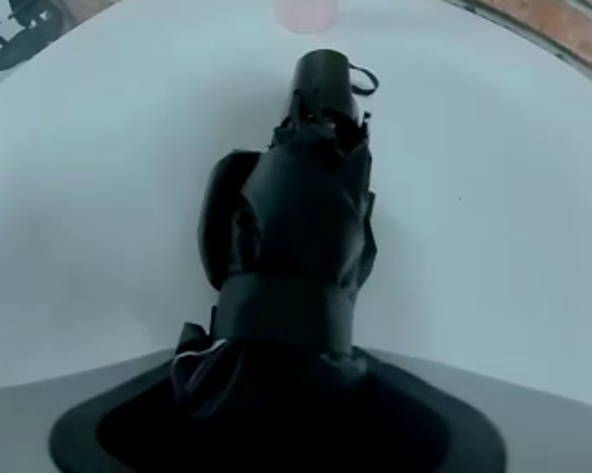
For this image, is the spot at pixel (509, 175) less than 0.1 metres away from the camera? True or false?
false

How far does the camera sit from the spot at pixel (285, 70)? Use meters. Leave out the unit.
0.188

How far away from the viewer does the spot at pixel (317, 46) sit? Use meters. Leave out the unit.
0.203

how far is it the spot at pixel (79, 384) to the spot at pixel (132, 164)
Use meters. Leave out the unit.
0.138

depth check: the spot at pixel (119, 57) beyond the spot at pixel (133, 179)? True or false?
true

Tell me if the spot at pixel (132, 164) is beyond 0.09 metres from the camera. True or false?
true

Let me know the depth of the spot at pixel (79, 384). Use meters. Leave out the unit.
0.120

what is distance between the spot at pixel (133, 179) and the spot at pixel (119, 57)
Use meters. Leave out the unit.
0.180

